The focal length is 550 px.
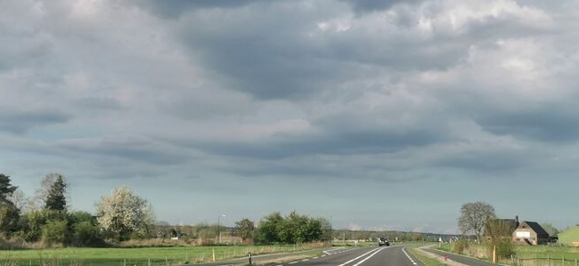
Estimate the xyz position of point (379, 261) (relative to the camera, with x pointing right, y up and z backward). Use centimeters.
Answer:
(766, -1087, -4636)

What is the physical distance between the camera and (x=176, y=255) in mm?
60839

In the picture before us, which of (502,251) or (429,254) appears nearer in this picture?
(502,251)

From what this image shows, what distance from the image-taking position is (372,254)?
6375cm

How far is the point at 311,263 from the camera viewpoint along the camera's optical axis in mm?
41470

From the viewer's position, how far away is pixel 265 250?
6956cm

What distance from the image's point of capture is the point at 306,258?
2064 inches

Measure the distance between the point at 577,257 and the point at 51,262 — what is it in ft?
182

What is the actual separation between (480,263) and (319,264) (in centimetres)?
1538

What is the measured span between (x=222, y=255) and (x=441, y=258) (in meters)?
22.4

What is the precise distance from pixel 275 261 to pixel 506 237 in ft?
69.9

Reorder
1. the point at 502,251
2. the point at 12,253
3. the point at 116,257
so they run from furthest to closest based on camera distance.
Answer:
the point at 12,253, the point at 116,257, the point at 502,251

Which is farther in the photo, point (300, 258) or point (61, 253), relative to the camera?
point (61, 253)

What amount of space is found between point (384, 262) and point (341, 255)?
18.6m

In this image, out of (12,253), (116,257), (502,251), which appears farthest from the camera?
(12,253)

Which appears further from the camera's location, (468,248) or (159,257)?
(468,248)

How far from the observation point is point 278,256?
2192 inches

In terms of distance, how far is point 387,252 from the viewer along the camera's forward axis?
248 ft

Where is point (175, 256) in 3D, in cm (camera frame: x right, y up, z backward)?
(-1219, -1319, -5800)

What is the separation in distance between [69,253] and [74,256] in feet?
47.9

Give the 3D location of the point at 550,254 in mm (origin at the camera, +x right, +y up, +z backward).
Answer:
(34276, -16000, -72041)

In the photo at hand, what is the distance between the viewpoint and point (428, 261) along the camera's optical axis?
151ft

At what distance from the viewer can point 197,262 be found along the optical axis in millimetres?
42043
